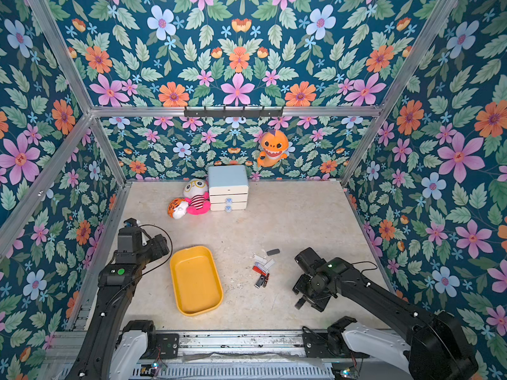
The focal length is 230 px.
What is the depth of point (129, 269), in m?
0.539
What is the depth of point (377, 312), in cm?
50.1
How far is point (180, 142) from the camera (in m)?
1.095
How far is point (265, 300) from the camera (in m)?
0.847
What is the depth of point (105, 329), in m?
0.449
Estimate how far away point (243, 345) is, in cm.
76.1
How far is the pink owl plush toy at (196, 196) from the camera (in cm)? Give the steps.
Real size ≈ 18.5 cm
Endpoints: (193, 178), (200, 215)
Size in the image = √((200 − 193)² + (215 − 178)²) = 38 px
Distance from the camera = focal length × real size ÷ size in the image = 230 × 18.5 ÷ 38 = 112.0 cm
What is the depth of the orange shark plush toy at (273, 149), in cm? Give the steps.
Real size ≈ 11.4 cm
Endpoints: (260, 147), (286, 151)
Size in the image = √((286 − 260)² + (151 − 147)²) = 26 px
Distance from the camera = focal length × real size ÷ size in the image = 230 × 11.4 ÷ 26 = 100.8 cm
